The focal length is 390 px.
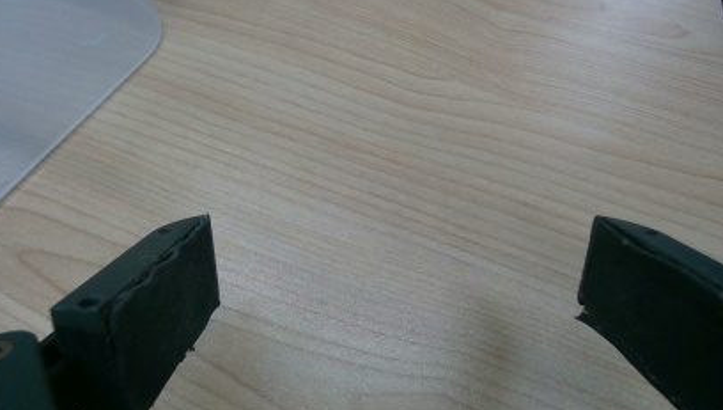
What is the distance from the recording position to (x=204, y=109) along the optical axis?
148 millimetres

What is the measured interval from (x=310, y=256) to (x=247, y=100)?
7.1 centimetres

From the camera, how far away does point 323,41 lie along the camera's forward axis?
0.172 meters

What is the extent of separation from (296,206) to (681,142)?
0.532ft

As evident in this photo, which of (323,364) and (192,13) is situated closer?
(323,364)

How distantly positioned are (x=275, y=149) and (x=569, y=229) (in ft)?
0.357

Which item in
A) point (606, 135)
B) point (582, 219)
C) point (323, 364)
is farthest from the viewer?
point (606, 135)

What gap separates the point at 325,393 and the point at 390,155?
83 millimetres

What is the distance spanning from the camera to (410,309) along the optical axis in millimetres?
116

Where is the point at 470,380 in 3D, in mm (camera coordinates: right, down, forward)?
(31, 49, 108)

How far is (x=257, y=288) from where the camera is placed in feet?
0.379

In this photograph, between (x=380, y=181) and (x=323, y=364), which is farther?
(x=380, y=181)

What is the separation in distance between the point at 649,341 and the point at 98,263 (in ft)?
0.459

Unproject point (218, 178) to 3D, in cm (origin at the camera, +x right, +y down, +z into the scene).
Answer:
(-4.9, -0.9, 13.3)

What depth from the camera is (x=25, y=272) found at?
0.112 meters

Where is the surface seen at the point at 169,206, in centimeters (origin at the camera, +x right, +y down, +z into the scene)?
(-6.3, 0.1, 12.6)

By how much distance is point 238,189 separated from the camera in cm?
13.2

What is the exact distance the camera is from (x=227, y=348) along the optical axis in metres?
0.106

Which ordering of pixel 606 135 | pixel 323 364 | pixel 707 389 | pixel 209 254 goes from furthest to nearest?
pixel 606 135 > pixel 323 364 > pixel 209 254 > pixel 707 389

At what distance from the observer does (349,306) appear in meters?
0.115

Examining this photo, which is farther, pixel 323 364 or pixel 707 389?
pixel 323 364

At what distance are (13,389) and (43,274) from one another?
83 millimetres

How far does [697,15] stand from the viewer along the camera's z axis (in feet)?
0.688
